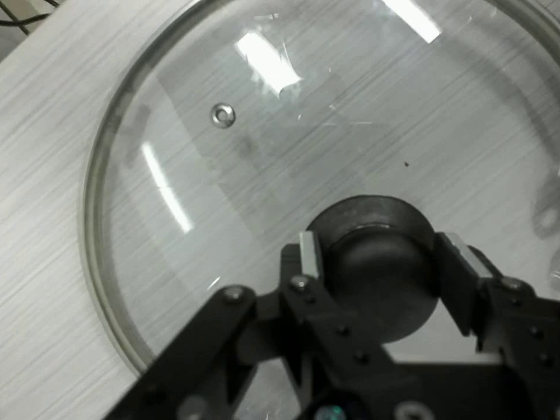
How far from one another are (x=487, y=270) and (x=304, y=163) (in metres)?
0.11

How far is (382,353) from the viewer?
0.293 feet

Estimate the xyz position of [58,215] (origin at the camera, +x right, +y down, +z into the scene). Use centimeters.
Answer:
(-11.1, 0.3, 22.0)

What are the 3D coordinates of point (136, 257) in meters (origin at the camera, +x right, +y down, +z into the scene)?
(-0.075, 0.025, 0.228)

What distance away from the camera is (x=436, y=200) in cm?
22.3

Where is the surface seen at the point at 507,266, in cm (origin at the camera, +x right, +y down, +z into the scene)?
(12.7, 3.1, 23.4)

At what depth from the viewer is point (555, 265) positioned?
0.23 metres

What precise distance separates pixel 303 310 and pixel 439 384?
3.8 centimetres

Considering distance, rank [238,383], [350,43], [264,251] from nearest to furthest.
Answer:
[238,383]
[350,43]
[264,251]

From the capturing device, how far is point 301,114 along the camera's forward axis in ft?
0.69

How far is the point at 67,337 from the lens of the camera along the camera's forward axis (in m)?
0.24

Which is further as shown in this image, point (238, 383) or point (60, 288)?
point (60, 288)

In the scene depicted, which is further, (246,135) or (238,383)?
(246,135)

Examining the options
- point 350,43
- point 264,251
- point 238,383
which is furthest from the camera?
point 264,251

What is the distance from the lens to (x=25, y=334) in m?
0.24

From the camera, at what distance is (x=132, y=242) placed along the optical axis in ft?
0.74

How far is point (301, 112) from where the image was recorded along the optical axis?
209 mm

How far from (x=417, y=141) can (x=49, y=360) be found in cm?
23.2

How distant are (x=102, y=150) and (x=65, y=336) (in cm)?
10.9

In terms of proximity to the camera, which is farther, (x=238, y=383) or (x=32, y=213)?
(x=32, y=213)

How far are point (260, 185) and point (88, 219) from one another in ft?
0.28

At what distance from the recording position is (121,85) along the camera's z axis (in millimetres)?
198

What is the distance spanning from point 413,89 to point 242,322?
15.1 cm
